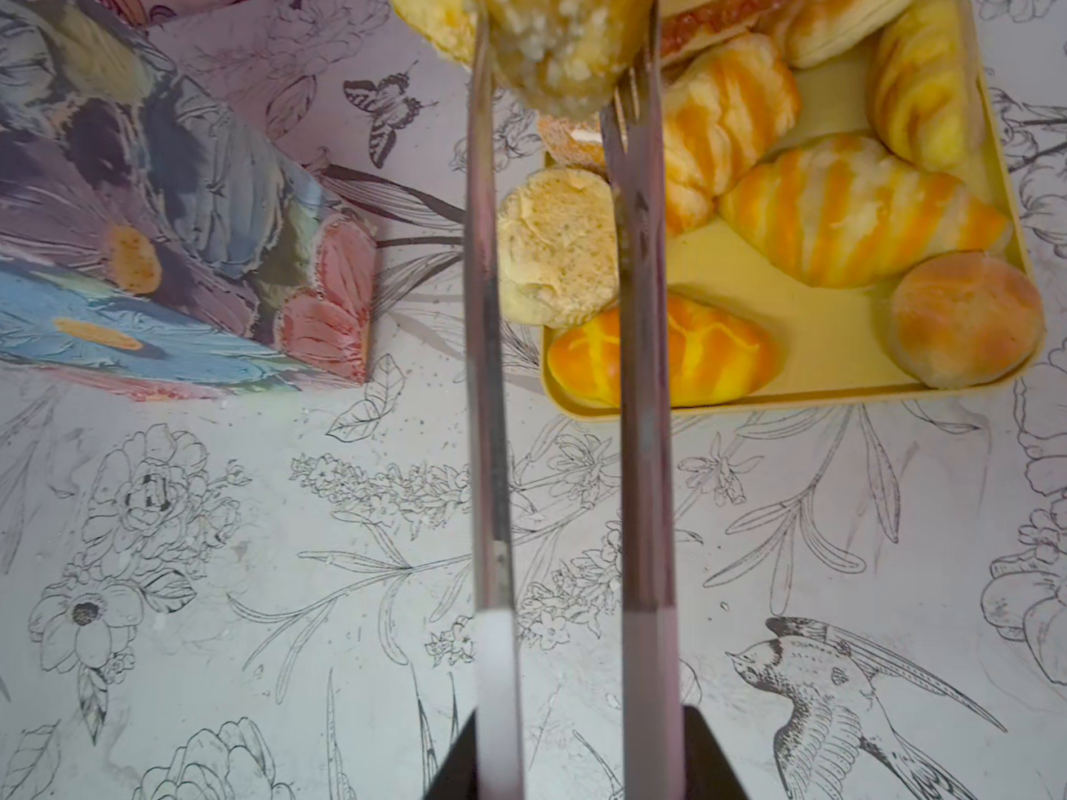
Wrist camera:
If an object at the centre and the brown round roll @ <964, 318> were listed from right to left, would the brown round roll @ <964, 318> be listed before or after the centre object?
before
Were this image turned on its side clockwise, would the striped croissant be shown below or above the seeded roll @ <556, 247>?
below
